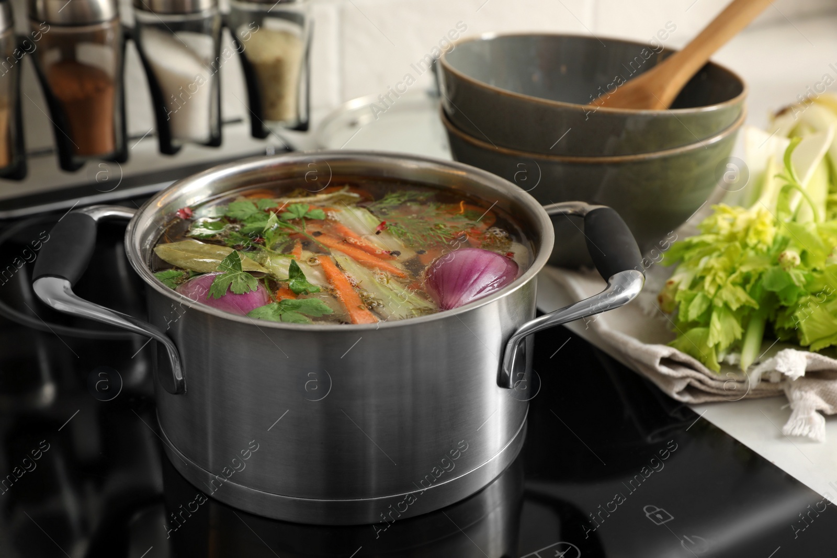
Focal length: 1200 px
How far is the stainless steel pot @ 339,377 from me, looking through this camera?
0.532 m
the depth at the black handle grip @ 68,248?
0.570 m
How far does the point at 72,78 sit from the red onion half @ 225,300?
0.273 m
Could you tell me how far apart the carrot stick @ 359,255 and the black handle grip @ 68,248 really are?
0.147 m
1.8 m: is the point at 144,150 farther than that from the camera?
no
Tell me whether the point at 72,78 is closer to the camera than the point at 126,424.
no
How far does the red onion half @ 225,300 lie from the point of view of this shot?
0.567 m
